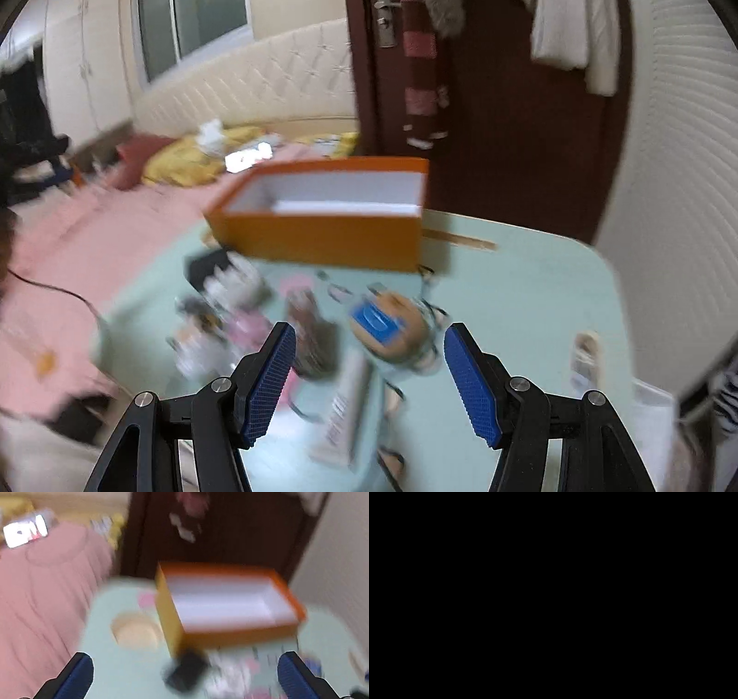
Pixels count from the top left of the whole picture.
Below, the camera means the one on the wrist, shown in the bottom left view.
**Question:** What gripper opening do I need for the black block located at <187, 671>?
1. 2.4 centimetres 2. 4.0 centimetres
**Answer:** 2

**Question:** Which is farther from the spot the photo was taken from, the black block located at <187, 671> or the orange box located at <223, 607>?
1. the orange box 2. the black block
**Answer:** 1

